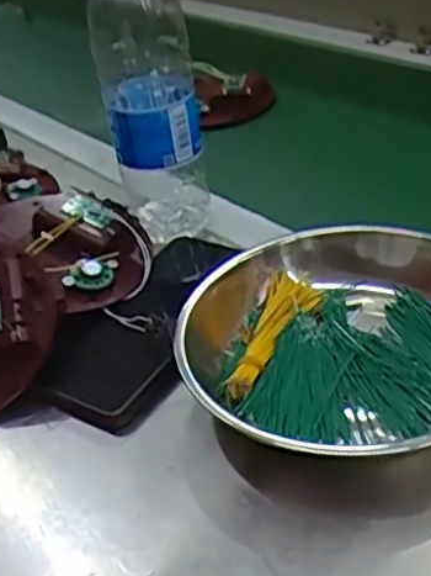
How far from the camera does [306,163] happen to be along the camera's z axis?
0.829 m

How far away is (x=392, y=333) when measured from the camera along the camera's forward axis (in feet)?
1.429

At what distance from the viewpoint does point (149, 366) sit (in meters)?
0.426

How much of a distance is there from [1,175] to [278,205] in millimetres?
342

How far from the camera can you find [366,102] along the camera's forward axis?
785 mm

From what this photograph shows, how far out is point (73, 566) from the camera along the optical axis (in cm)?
34.3

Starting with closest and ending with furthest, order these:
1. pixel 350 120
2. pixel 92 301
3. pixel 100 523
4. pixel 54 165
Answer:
pixel 100 523, pixel 92 301, pixel 54 165, pixel 350 120

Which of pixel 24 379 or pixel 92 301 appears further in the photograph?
pixel 92 301

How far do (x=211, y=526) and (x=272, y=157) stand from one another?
0.514 meters

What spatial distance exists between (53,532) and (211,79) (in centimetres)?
55.5

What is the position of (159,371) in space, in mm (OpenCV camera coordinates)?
(-33, 49, 427)

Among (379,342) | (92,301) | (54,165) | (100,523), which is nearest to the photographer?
(100,523)

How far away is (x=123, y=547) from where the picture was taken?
346 millimetres

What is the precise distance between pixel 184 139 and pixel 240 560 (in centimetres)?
28.5

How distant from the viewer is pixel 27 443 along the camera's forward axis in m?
0.415

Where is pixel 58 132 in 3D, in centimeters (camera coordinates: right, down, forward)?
(-18.1, -17.9, 86.6)

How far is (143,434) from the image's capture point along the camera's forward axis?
0.413 metres

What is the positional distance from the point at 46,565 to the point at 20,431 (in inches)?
4.21

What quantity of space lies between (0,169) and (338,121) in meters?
0.355

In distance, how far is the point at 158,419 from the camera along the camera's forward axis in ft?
1.371

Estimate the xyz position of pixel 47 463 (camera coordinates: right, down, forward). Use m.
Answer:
(-0.091, 0.095, 0.396)

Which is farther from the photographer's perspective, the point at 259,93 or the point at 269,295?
the point at 259,93

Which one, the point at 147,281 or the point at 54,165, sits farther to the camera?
the point at 54,165
